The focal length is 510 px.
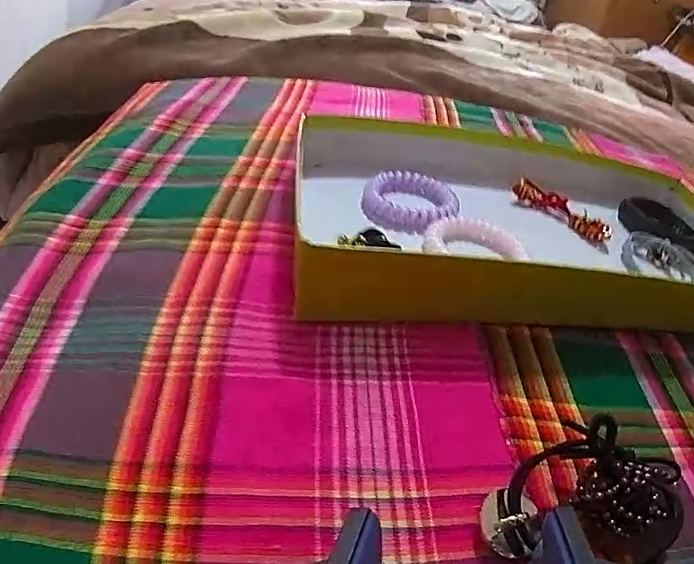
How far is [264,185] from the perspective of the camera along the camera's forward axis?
28.3 cm

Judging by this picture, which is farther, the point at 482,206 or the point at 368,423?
the point at 482,206

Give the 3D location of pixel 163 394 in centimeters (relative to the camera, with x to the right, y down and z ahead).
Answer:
(-6.2, 3.4, 15.9)

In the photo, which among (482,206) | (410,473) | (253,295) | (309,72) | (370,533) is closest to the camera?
(370,533)

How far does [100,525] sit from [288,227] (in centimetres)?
16.2

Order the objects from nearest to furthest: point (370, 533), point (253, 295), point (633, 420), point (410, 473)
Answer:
point (370, 533) → point (410, 473) → point (633, 420) → point (253, 295)

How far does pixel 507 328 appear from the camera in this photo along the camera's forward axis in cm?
20.2

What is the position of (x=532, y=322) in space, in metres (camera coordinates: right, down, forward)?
(0.077, 0.016, 0.203)

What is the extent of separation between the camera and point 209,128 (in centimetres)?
35.1

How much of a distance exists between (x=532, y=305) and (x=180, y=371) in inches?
5.39

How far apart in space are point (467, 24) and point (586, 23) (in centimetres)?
118.4

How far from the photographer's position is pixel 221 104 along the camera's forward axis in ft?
1.294

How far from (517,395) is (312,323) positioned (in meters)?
0.081

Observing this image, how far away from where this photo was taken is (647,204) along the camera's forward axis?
1.027 feet

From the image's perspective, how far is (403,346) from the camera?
7.36 inches

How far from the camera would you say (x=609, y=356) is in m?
0.196

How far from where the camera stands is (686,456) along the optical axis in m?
0.154

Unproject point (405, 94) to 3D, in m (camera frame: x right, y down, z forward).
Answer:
(0.047, -0.179, 0.461)

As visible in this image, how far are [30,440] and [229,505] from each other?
73mm

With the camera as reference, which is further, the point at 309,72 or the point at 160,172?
the point at 309,72

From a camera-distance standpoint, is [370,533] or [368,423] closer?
[370,533]

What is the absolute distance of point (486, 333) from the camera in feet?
0.649

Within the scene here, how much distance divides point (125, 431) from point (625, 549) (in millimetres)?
155
